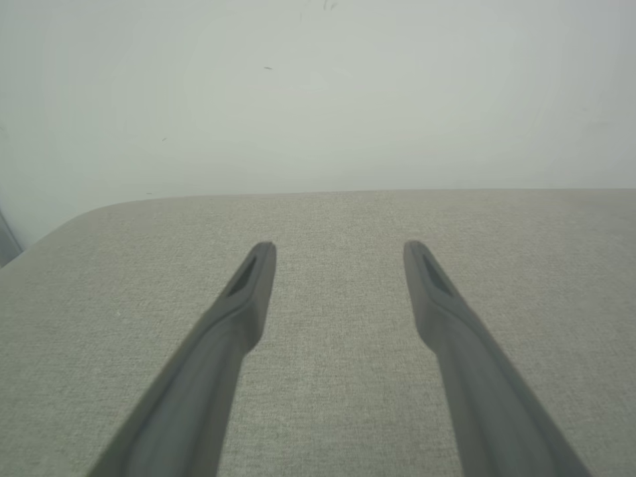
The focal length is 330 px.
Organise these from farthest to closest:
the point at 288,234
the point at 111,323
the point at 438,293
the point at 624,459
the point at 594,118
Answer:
the point at 594,118 → the point at 288,234 → the point at 111,323 → the point at 624,459 → the point at 438,293

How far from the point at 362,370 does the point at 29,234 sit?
901 millimetres

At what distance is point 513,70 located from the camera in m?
0.54

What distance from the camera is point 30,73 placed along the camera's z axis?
0.59 meters

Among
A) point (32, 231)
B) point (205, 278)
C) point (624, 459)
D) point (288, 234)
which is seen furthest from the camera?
point (32, 231)

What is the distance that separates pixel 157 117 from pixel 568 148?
0.81 metres

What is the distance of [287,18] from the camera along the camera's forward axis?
0.52 m

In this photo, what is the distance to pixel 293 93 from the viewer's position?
0.58m

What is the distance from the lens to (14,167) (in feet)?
2.30

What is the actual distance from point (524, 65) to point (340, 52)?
1.079ft

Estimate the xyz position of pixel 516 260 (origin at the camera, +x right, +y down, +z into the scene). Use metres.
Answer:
(0.196, 0.022, 0.305)

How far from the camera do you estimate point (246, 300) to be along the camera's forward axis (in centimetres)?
8.1

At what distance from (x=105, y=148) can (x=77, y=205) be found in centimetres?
16.7

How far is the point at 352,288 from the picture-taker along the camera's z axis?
0.29m

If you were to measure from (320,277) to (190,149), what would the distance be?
1.555 ft

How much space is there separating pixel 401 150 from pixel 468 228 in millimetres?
310

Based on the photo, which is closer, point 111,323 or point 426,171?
point 111,323

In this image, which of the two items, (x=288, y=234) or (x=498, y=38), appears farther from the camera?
(x=498, y=38)

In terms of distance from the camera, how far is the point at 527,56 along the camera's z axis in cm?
52.1

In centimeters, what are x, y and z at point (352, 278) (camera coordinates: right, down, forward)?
(3.2, 3.7, 30.3)

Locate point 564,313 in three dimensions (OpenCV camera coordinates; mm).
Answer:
(200, 62, 246)

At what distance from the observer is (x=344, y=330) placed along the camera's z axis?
0.25m
